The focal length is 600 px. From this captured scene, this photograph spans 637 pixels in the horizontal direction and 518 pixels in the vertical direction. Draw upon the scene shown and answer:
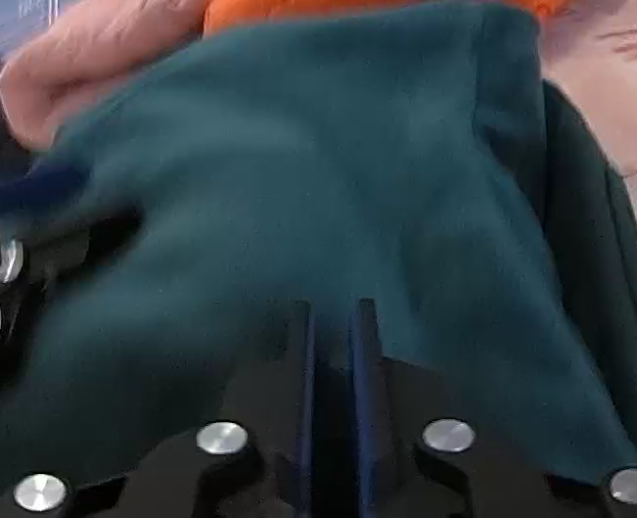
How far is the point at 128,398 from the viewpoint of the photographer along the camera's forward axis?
124 mm

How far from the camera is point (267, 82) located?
199 millimetres

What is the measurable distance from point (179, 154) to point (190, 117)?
0.021 meters

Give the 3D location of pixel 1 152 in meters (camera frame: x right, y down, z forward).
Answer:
(-0.295, -0.090, 0.496)

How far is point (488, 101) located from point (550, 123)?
0.023 m

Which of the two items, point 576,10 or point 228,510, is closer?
point 228,510

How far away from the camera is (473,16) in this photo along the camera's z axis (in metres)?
0.184

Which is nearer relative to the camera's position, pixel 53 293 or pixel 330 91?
pixel 53 293

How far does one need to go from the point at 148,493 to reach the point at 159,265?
8.7 centimetres

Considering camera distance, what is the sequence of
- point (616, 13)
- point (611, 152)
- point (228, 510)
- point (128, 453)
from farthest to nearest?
point (616, 13)
point (611, 152)
point (128, 453)
point (228, 510)

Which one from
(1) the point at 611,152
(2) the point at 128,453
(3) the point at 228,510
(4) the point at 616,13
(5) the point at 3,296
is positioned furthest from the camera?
(4) the point at 616,13

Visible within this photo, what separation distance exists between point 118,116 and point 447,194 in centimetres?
13.4

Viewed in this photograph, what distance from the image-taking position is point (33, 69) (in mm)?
445

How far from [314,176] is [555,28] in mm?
238

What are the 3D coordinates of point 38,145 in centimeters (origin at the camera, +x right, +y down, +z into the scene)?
(-24.6, -9.2, 47.9)

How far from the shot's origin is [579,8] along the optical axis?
346 mm

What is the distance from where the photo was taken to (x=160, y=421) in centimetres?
12.1

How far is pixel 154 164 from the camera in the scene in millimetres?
189

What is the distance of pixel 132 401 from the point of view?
4.85 inches

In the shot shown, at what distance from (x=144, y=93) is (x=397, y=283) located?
133 mm

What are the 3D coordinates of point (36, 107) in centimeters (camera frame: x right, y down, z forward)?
(-24.6, -12.4, 46.8)

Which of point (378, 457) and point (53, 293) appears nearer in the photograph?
point (378, 457)

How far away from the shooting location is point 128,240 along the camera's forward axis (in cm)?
17.4
